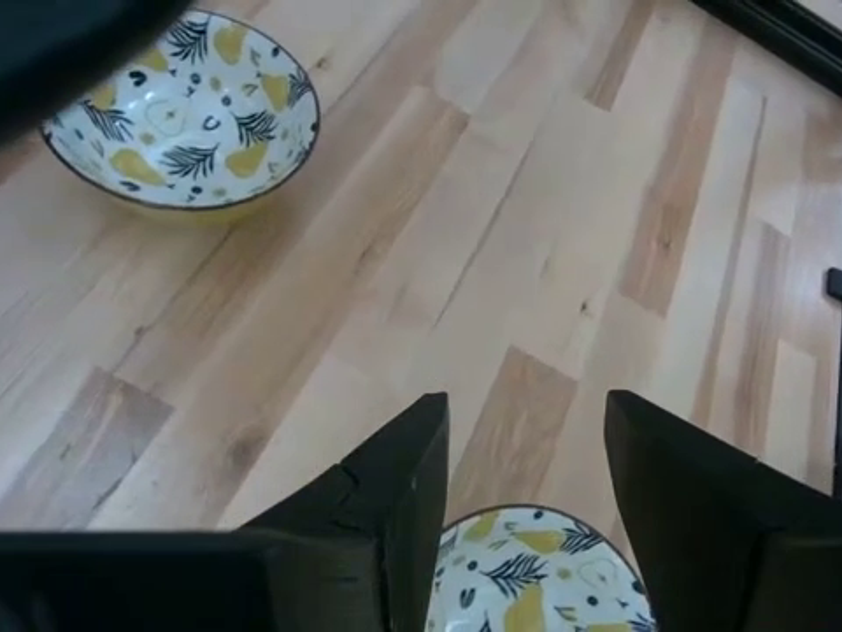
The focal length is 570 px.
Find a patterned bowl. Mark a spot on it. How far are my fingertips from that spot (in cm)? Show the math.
Where the fingertips would meet: pixel (533, 420), depth ≈ 11.0 cm
Patterned bowl: pixel (190, 134), depth ≈ 30.7 cm
Ahead = object depth − fingertip depth = 30.7 − 11.0 = 19.7 cm
Right of the fingertips ≈ -16.9 cm
Down from the fingertips ≈ -12.1 cm
Distance = √(ahead² + right² + down²) = √(19.7² + (-16.9)² + (-12.1)²) = 28.6 cm
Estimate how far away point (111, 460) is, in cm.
24.1
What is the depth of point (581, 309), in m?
0.359
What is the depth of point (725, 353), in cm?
38.4
